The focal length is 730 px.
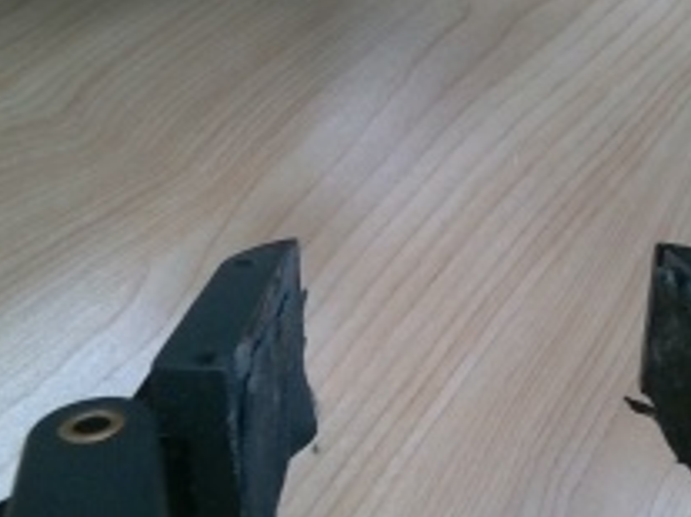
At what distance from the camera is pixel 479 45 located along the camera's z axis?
25.6cm

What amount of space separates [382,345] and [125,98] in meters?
0.098

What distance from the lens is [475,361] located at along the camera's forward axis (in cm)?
19.7

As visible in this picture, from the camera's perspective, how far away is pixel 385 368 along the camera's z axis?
0.621 feet

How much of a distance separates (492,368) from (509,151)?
78 millimetres

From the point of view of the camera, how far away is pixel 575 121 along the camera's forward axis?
0.252 metres

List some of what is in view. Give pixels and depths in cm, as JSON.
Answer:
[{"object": "bare table", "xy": [499, 101], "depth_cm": 24.6}]

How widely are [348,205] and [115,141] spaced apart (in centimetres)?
6.5

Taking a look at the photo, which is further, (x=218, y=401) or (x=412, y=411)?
(x=412, y=411)

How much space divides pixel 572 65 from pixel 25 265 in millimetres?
197

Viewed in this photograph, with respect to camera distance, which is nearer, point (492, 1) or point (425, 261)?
point (425, 261)

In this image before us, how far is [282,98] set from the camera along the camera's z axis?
0.724 ft

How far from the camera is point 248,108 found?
216mm

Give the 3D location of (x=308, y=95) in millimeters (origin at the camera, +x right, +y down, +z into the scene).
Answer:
(-11, -50, 224)

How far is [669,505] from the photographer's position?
7.58 inches

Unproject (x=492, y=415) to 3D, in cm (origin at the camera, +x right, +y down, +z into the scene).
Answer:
(4.0, 4.2, 19.1)

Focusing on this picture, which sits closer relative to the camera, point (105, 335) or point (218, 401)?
point (218, 401)

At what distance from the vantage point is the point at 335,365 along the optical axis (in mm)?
186
